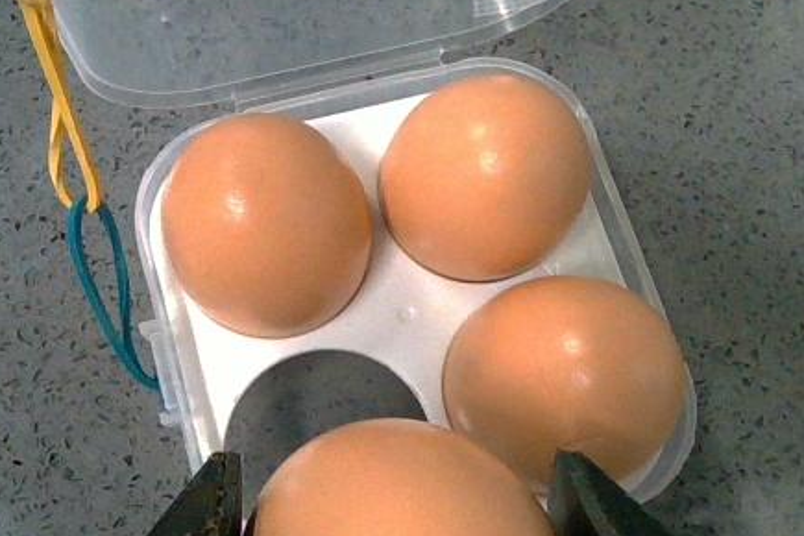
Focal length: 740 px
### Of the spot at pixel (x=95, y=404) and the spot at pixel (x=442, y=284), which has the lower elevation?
spot at pixel (x=95, y=404)

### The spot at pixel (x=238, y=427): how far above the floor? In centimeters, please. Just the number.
2.8

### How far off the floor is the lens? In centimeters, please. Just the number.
17.8

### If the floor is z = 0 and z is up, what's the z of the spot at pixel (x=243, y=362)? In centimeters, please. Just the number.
3.1

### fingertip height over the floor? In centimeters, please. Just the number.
7.6

